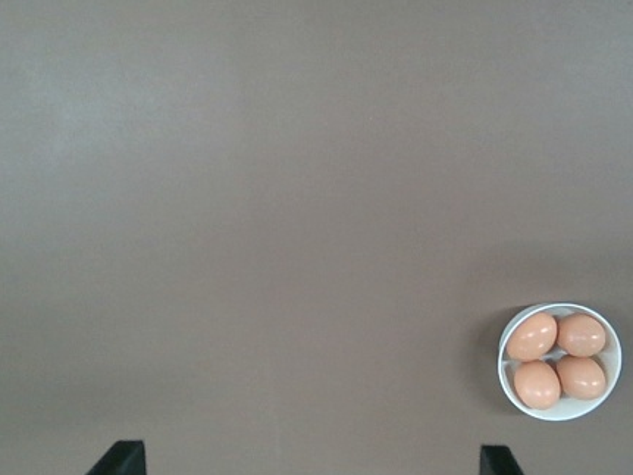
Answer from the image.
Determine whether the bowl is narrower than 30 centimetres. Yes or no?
Yes
